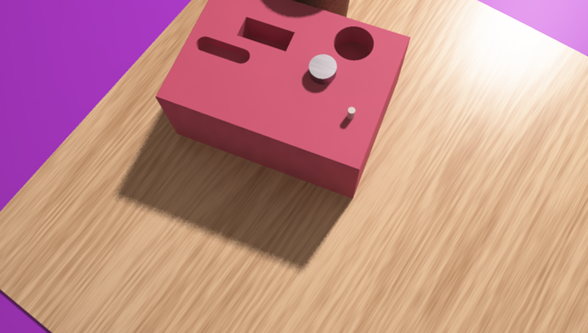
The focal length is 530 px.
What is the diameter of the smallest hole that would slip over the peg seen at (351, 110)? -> 5 millimeters.
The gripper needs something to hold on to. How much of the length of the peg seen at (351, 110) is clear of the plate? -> 9 millimeters.
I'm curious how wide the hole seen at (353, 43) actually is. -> 31 millimeters.
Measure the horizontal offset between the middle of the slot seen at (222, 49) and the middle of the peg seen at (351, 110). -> 113 millimeters.
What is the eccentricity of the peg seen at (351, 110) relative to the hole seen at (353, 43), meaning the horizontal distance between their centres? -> 62 millimeters.
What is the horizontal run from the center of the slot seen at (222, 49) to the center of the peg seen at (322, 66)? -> 80 millimeters.
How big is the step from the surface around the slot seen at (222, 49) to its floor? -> 10 millimeters.
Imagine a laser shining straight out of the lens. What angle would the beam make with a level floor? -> 69°.
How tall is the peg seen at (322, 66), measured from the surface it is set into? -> 9 millimeters.
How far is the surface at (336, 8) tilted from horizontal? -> 87°.
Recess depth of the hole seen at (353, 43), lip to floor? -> 21 millimeters.
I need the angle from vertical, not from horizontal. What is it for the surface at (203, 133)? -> 0°.
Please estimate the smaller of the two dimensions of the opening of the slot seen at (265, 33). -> 19 millimeters.
